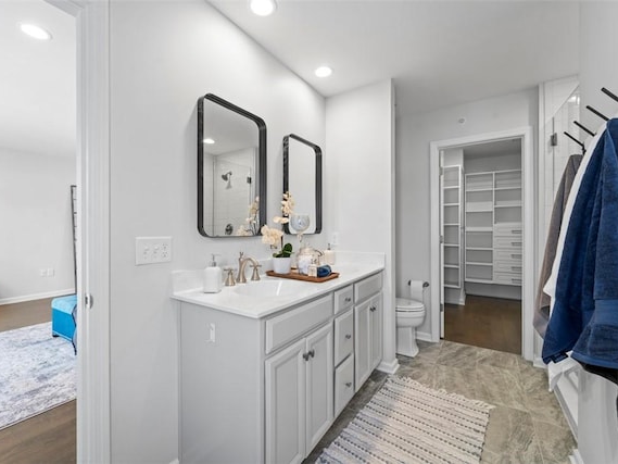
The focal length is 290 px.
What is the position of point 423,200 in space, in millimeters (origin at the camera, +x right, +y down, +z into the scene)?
(1229, -342, 3207)

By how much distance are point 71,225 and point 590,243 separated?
6.63m

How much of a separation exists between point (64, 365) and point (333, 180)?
114 inches

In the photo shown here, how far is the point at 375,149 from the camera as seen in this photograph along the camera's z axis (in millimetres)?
2534

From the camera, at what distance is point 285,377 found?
4.23 feet

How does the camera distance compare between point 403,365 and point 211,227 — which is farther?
point 403,365

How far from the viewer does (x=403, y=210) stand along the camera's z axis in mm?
3327

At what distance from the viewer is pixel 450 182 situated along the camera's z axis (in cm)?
445

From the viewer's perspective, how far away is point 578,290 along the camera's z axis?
99 cm

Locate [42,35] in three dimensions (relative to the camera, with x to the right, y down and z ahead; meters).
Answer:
(-1.73, -1.27, 1.83)

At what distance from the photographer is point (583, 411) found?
1391 millimetres

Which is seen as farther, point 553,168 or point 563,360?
point 553,168

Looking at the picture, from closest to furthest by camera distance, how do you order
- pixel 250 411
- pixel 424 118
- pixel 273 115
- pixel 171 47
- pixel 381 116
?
pixel 250 411 → pixel 171 47 → pixel 273 115 → pixel 381 116 → pixel 424 118

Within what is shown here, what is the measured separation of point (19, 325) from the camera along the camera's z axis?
346cm

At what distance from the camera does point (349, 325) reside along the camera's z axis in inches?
73.9

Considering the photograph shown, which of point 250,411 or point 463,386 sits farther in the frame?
point 463,386

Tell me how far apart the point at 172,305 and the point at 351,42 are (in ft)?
6.62

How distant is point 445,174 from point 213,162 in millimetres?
3868

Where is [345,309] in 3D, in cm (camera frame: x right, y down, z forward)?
(23, 48, 183)

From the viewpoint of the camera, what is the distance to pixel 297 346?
137cm

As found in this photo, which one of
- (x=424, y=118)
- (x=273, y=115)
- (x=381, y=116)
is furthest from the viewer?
(x=424, y=118)

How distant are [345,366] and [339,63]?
2183mm

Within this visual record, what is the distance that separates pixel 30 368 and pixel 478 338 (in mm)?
4273
